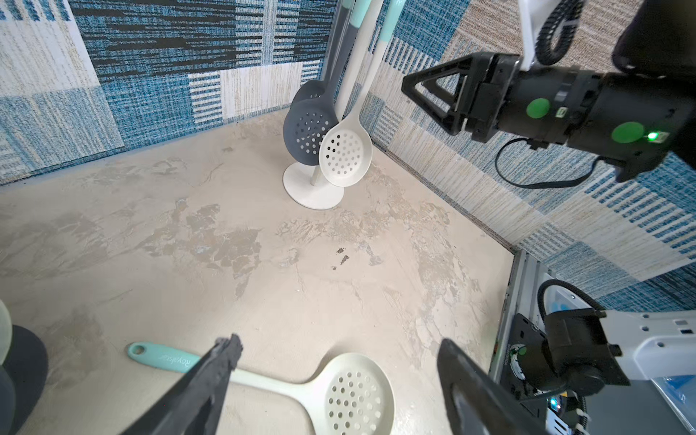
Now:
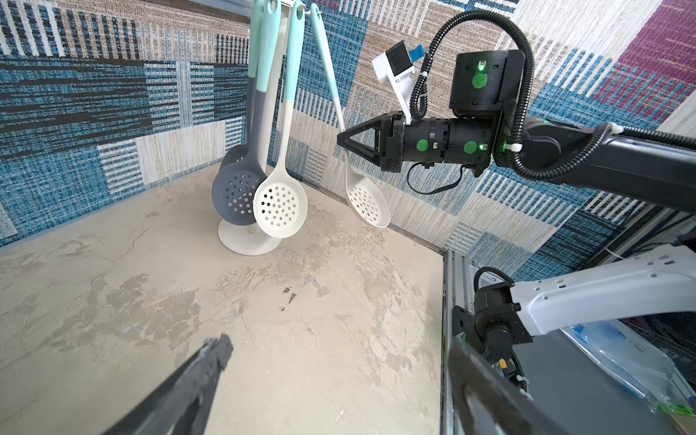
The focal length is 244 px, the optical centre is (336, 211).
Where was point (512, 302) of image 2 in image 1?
[607, 337]
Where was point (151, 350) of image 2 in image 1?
[218, 275]
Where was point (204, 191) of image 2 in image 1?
[274, 134]
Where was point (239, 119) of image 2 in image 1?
[316, 63]
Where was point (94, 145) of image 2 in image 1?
[185, 72]
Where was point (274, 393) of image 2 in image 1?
[317, 344]
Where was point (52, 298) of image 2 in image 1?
[146, 209]
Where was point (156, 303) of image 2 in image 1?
[225, 233]
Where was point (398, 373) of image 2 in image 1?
hidden
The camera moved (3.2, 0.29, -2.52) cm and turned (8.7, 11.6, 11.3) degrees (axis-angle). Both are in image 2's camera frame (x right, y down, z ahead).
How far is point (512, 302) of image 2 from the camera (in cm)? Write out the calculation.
In image 1: (607, 337)
Lens distortion: small, but non-square pixels can throw off triangulation
Depth ≈ 38.9 cm
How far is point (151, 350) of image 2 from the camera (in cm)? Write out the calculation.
In image 1: (218, 275)
Lens distortion: small, but non-square pixels can throw off triangulation
Depth ≈ 33.5 cm
